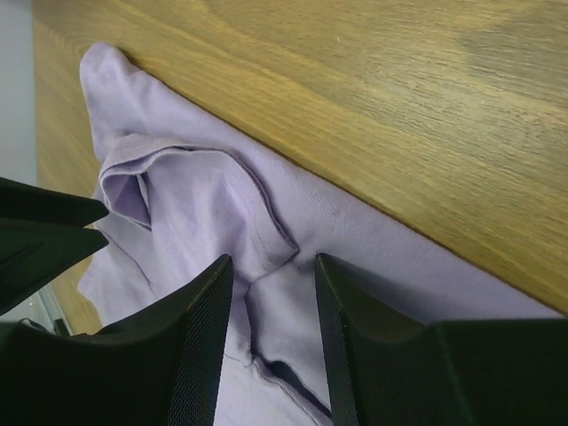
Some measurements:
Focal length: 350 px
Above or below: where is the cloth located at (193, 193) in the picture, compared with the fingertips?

above

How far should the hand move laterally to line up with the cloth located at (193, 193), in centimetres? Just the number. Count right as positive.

-4.4

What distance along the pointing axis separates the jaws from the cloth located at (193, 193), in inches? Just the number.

2.0

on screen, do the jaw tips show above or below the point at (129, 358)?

above

